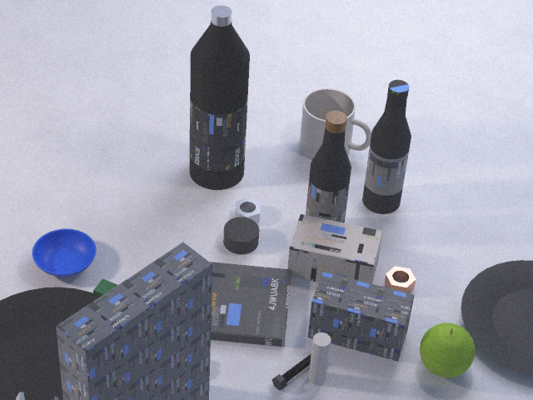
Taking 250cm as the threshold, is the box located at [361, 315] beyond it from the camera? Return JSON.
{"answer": false}
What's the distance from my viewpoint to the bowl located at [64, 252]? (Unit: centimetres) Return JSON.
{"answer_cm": 189}
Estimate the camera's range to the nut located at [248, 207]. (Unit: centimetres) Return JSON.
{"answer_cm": 197}
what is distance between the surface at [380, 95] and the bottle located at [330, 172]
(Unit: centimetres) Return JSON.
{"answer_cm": 41}
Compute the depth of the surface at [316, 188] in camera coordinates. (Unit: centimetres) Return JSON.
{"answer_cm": 186}
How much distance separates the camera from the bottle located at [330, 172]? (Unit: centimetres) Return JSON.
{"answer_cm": 183}
